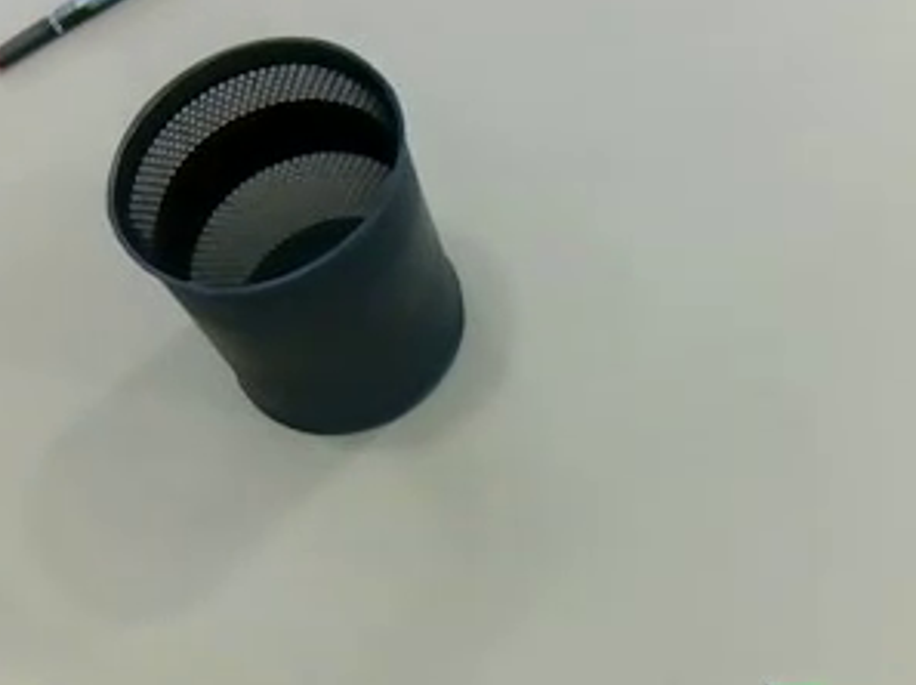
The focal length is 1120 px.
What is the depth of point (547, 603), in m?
0.328
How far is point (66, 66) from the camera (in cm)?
45.4
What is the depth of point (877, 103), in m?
0.373
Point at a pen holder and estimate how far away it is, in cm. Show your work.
Position in the image: (263, 186)
Edges: (183, 77), (436, 384)
Apparent size = sqrt((436 - 183)**2 + (384 - 77)**2) = 398 px
True size ~ 12.3 cm
Distance = focal length * true size / apparent size = 1120 * 12.3 / 398 = 34.6 cm
